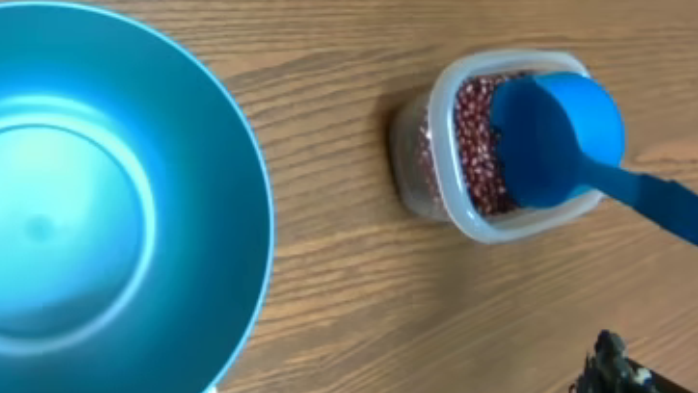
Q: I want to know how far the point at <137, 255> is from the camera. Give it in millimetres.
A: From the viewpoint of this photo, the point at <137, 255> is 304 mm away.
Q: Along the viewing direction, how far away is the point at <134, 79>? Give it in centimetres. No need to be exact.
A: The camera is separated from the point at <134, 79> by 26 cm.
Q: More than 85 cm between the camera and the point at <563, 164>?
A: Nope.
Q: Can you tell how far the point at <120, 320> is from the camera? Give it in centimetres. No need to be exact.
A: The depth of the point at <120, 320> is 29 cm.
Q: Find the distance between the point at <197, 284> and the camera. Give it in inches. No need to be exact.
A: The camera sees the point at <197, 284> at a depth of 11 in.
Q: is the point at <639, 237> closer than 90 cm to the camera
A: Yep.
